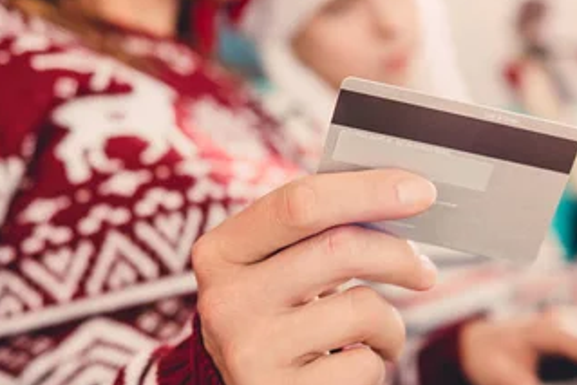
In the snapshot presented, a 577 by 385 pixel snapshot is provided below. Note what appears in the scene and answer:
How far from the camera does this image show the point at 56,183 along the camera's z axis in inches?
24.1

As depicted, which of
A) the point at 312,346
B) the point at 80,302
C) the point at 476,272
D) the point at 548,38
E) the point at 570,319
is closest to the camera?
the point at 312,346

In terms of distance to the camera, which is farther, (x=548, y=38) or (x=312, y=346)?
(x=548, y=38)

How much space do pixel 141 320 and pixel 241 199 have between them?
0.10 meters

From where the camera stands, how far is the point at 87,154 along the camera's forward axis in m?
0.62

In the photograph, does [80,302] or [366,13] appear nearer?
[80,302]

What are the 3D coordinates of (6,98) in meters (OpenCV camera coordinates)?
(-0.18, -0.06, 0.62)

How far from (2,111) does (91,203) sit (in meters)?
0.08

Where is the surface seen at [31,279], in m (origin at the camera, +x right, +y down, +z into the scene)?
(-0.15, 0.05, 0.59)

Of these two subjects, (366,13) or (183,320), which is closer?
(183,320)

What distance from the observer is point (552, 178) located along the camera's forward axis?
14.3 inches

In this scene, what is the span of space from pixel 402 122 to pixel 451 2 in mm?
2550

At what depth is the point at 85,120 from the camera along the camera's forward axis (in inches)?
25.0

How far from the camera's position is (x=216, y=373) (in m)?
0.40

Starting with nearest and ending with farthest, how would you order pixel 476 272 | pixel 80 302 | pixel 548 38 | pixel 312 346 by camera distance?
pixel 312 346 → pixel 80 302 → pixel 476 272 → pixel 548 38

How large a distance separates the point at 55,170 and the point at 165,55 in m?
0.21

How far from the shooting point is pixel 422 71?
1158mm

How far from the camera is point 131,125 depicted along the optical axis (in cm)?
64

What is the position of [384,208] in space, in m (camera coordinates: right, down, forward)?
(0.03, 0.01, 0.35)

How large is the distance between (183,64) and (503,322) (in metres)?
0.34

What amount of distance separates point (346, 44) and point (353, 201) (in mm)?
758

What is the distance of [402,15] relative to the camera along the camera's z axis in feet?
3.52

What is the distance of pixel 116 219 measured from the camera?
1.97 feet
